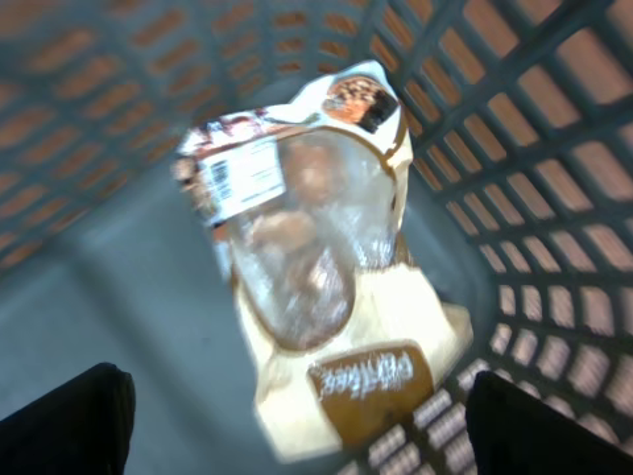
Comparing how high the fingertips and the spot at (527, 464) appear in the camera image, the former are higher.
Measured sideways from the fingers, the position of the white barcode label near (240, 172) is 0.033 m to the left.
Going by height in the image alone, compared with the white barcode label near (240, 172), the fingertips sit lower.
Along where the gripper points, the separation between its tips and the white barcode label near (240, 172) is 0.177 m.
